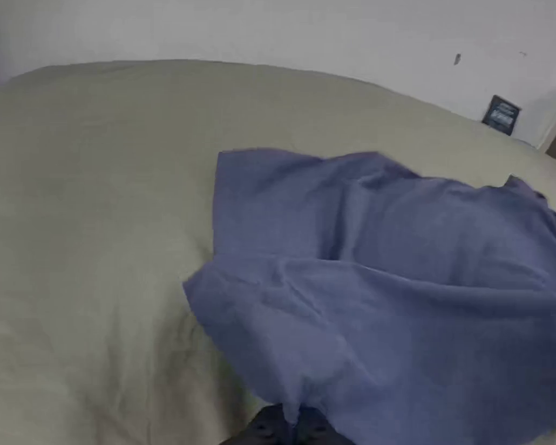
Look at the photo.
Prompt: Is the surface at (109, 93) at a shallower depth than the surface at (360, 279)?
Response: no

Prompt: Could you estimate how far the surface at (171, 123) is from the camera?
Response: 428 millimeters

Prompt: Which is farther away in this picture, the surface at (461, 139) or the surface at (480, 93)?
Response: the surface at (480, 93)

